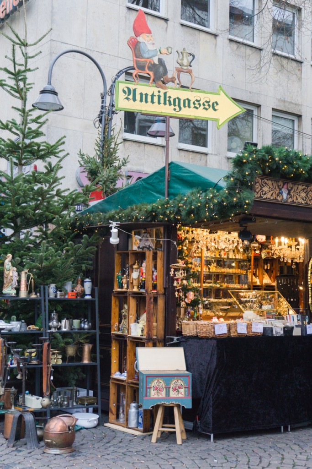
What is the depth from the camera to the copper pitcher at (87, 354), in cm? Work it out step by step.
Edges: (87, 343), (86, 363)
Physical size across the line of sight ~ 28.4 cm
Size in the image = sqrt((87 - 86)**2 + (363 - 343)**2) = 20 px
Focal length ~ 610 px
Depth = focal length * physical size / size in the image = 610 * 28.4 / 20 = 866.2 cm
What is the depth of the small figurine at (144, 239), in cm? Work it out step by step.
Edges: (145, 229), (145, 250)
Physical size across the line of sight ~ 29.6 cm
Size in the image = 250 - 229 = 21 px
Depth = focal length * physical size / size in the image = 610 * 29.6 / 21 = 859.8 cm
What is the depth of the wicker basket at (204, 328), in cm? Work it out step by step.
Edges: (196, 329), (213, 329)
Physical size across the line of sight ~ 22.4 cm
Size in the image = 213 - 196 = 17 px
Depth = focal length * physical size / size in the image = 610 * 22.4 / 17 = 803.8 cm
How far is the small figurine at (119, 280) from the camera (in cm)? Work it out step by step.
Edges: (120, 270), (120, 289)
Physical size across the line of sight ~ 26.9 cm
Size in the image = 289 - 270 = 19 px
Depth = focal length * physical size / size in the image = 610 * 26.9 / 19 = 863.6 cm
